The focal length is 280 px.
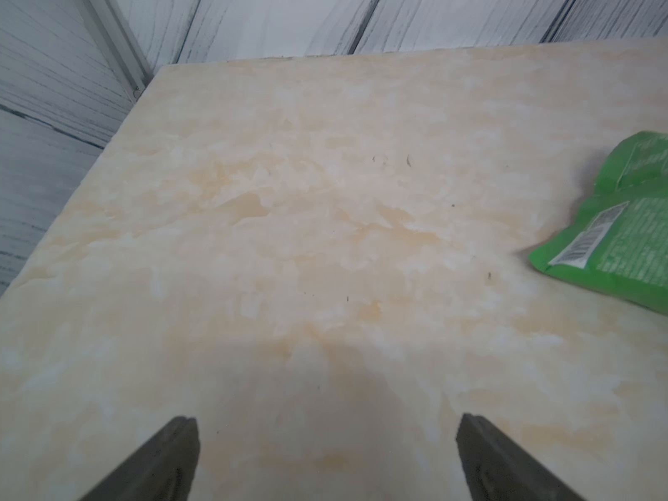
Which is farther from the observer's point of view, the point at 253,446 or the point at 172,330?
the point at 172,330

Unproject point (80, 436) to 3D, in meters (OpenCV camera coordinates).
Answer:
(-0.125, 0.085, 0.126)

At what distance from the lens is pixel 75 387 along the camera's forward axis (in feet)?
0.46

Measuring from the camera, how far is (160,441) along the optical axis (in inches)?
2.86

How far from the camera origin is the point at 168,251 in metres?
0.19

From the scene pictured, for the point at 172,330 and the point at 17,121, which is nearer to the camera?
the point at 172,330

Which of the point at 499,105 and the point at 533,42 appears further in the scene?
the point at 533,42

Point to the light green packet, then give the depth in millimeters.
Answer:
(646, 234), 146 millimeters

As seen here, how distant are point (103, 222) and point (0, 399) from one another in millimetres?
118

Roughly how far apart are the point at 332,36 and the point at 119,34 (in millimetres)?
231

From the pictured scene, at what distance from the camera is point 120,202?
0.717ft

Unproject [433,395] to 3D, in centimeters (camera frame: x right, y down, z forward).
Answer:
(4.8, 6.7, 13.7)

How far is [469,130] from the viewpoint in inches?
10.06

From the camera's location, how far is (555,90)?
0.943ft

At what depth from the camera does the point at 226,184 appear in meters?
0.23

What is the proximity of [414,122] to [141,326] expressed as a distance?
0.26 m

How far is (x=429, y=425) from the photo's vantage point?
12.9 cm

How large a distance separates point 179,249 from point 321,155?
133 mm
